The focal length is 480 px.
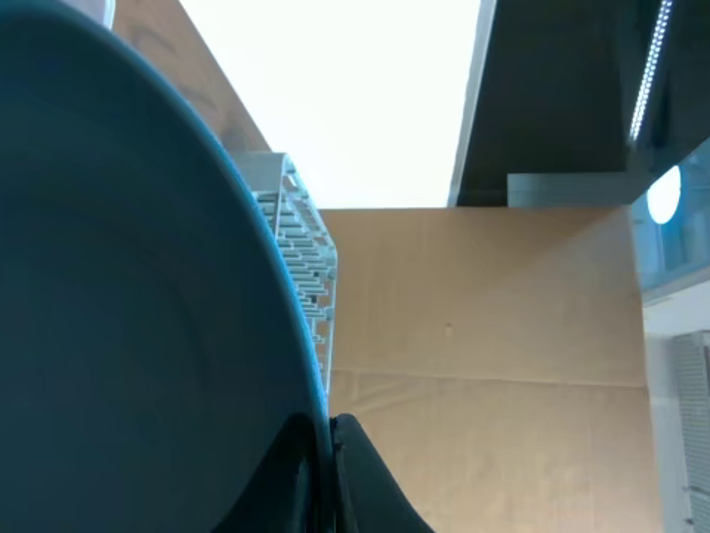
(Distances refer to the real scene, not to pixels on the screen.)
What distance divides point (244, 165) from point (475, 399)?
74.5 cm

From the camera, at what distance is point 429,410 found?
110.5 centimetres

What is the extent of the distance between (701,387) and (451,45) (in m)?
3.03

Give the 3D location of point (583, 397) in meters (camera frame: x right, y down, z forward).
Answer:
(0.491, 0.283, 1.073)

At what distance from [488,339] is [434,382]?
6.29 inches

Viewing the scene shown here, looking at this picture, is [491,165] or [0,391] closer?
[0,391]

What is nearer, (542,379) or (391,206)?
(542,379)

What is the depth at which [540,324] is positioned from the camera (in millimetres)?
1123

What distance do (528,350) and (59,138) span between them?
3.665 ft

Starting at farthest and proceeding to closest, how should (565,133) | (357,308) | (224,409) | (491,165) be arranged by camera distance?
(357,308)
(491,165)
(565,133)
(224,409)

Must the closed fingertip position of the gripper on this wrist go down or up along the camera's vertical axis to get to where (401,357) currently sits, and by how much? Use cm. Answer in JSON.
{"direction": "down", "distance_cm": 18.0}

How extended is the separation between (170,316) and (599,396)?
1.13 metres

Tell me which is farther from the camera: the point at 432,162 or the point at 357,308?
the point at 357,308

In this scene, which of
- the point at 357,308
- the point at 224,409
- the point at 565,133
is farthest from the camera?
the point at 357,308

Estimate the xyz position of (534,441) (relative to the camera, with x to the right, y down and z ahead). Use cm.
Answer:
(38.4, 37.8, 106.2)

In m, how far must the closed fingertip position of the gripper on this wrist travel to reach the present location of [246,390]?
0.04

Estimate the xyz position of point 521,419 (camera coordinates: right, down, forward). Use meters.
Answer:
(0.361, 0.335, 1.077)

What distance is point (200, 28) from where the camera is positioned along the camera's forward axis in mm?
610

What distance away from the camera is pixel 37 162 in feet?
0.41

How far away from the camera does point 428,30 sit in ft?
2.08

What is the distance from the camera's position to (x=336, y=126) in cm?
86.0

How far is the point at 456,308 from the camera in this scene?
115.7 centimetres

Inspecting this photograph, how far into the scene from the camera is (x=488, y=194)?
1.19 metres

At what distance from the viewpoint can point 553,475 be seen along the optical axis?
1.04m

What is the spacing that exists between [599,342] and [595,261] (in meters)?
0.18

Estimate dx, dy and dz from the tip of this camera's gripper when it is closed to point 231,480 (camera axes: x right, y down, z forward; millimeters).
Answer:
(-25, 24, 33)

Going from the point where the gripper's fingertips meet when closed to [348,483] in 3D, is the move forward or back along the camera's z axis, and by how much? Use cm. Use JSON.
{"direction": "back", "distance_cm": 3.0}
